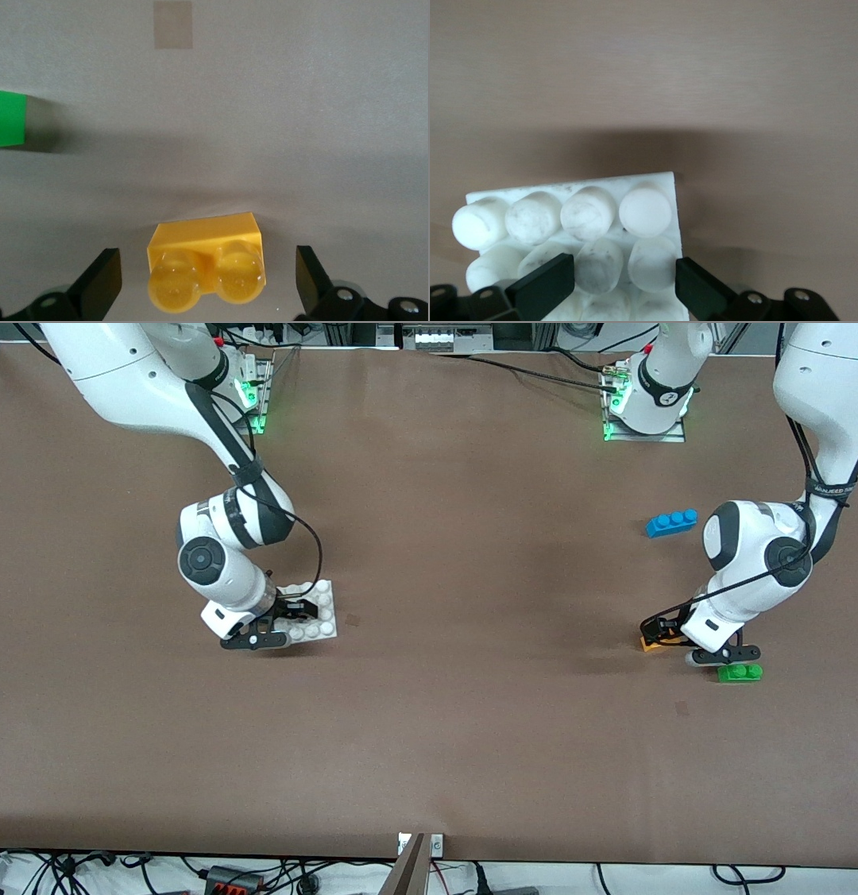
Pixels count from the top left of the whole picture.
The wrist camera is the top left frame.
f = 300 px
Please report the distance between the fingertips and the yellow block at (207, 264). Use centimetres.
0.7 centimeters
